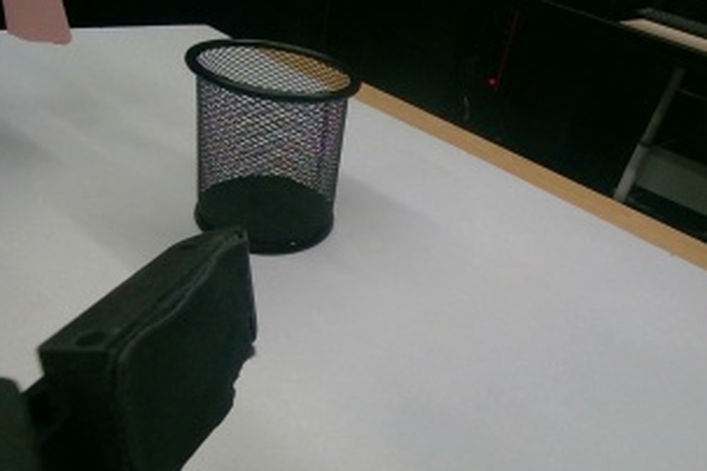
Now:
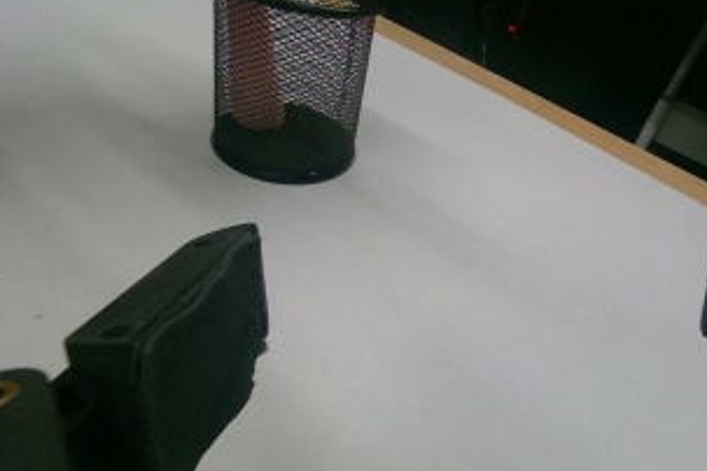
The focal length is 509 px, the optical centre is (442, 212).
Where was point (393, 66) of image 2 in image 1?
[369, 130]
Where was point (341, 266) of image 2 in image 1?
[320, 336]
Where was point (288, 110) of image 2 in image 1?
[268, 184]
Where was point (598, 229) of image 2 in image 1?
[571, 285]
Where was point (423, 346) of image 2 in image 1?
[399, 413]
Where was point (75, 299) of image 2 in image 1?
hidden
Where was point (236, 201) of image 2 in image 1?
hidden
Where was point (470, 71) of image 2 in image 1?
[447, 132]
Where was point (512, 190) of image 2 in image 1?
[487, 250]
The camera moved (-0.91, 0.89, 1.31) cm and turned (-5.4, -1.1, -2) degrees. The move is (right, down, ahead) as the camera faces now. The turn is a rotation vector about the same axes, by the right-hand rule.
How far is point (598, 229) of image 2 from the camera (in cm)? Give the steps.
In image 1: (571, 285)
Lens distortion: small
Corrected for the turn = (571, 285) rotated by (5.4, 1.1, 2) degrees = (578, 241)
Shift in x = 578 - 598 = -20 px
Pixels from centre = 578 - 442 = 136 px
Depth = (focal length * move right - pixels from centre * move ahead) / shift = (509 * (-0.91) - 136 * 1.31) / (-20) = (-463.19 - 178.16) / (-20) = -641.35 / (-20) = 32.1 cm
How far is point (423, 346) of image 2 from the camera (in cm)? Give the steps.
In image 1: (399, 413)
Lens distortion: small
Corrected for the turn = (399, 413) rotated by (5.4, 1.1, 2) degrees = (404, 358)
Shift in x = 404 - 423 = -19 px
Pixels from centre = 404 - 442 = -38 px
Depth = (focal length * move right - pixels from centre * move ahead) / shift = (509 * (-0.91) - (-38) * 1.31) / (-19) = (-463.19 - (-49.78)) / (-19) = -413.41 / (-19) = 21.8 cm
